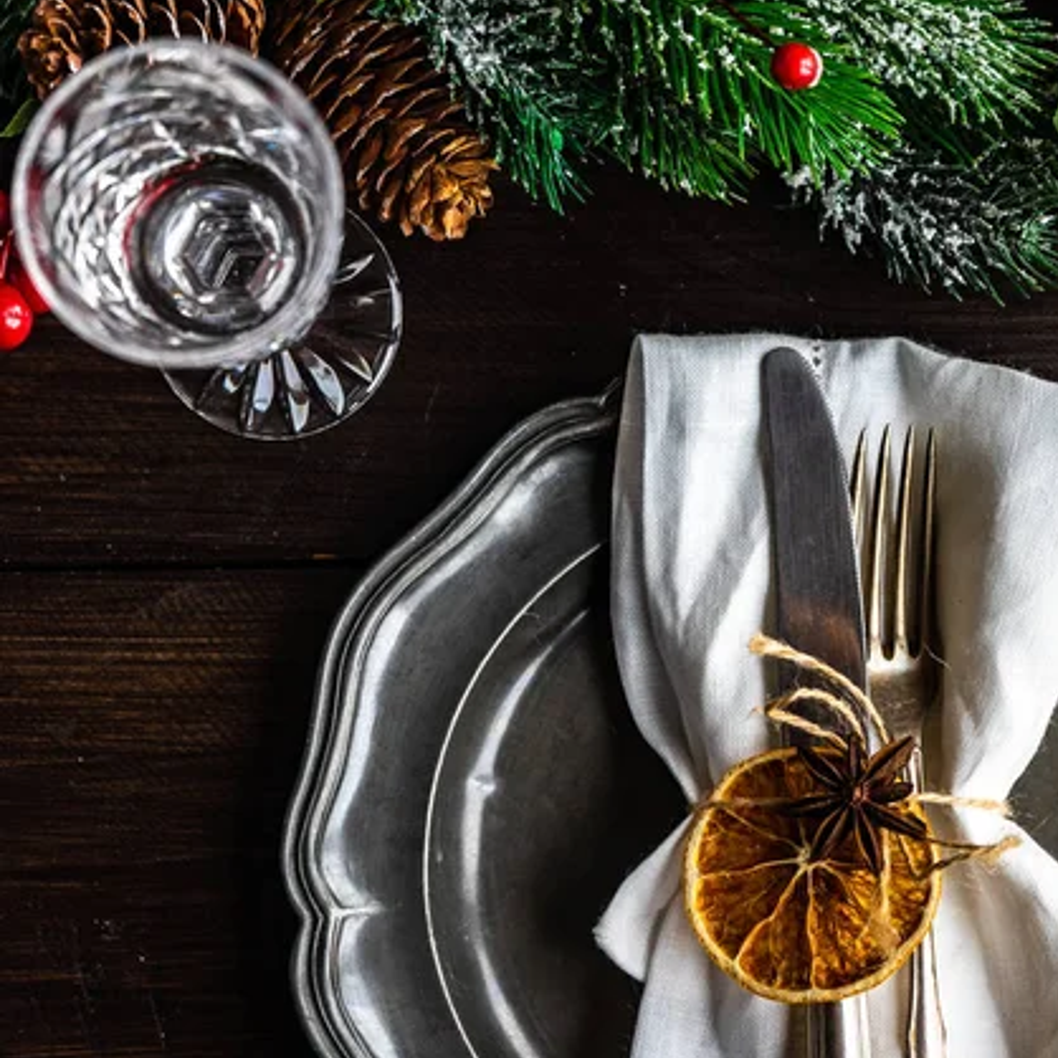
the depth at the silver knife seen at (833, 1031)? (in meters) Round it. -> Approximately 0.60 meters.
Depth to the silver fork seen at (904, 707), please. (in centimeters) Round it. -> The silver fork seen at (904, 707) sits about 61 centimeters away.
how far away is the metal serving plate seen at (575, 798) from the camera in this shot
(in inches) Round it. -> Roughly 25 inches from the viewpoint.
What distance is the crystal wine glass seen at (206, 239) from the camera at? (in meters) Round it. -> 0.59 meters or so.
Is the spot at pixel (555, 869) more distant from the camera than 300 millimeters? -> yep
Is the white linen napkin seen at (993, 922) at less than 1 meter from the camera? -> yep
